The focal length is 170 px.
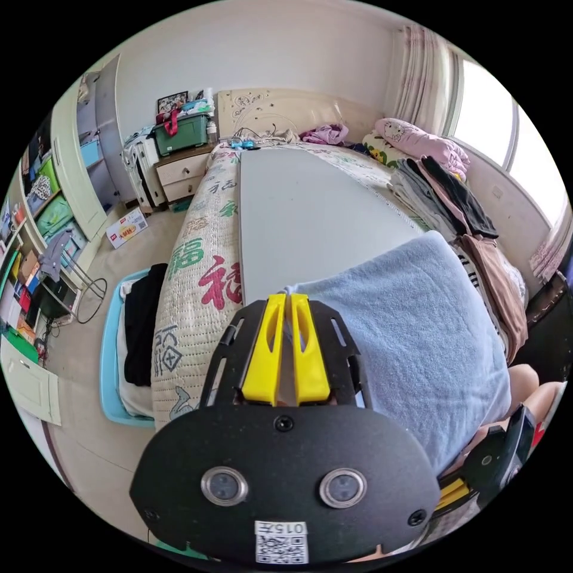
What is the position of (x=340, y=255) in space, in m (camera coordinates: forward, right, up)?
(0.312, 0.099, 0.068)

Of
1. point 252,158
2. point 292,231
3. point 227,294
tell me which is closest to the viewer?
point 227,294

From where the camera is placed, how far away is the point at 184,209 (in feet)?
4.516

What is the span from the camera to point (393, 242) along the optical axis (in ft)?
1.181

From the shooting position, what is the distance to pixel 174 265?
31.7 cm

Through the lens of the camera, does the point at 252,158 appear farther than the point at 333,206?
Yes

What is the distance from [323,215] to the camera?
402mm

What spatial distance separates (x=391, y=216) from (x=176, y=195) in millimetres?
1804

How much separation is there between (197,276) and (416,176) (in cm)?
87.2

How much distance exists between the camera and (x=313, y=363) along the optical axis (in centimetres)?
7.3

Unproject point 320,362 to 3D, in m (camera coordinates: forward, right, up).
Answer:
(0.072, 0.014, -0.033)

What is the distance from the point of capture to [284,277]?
0.900ft

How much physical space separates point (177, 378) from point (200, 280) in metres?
0.173

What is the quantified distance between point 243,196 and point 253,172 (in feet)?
0.890

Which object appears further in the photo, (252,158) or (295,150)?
(295,150)

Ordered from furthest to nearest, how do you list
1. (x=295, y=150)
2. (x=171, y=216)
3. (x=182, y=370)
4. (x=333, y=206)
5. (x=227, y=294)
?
(x=171, y=216), (x=295, y=150), (x=333, y=206), (x=227, y=294), (x=182, y=370)

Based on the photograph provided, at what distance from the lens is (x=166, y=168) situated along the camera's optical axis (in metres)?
1.009

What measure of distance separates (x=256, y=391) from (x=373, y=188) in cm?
81.3

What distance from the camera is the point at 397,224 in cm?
42.4

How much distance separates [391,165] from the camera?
1044 mm

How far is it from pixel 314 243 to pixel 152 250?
4.619 ft

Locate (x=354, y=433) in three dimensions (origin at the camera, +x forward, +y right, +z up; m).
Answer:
(0.040, 0.021, -0.047)

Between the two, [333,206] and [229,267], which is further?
[333,206]
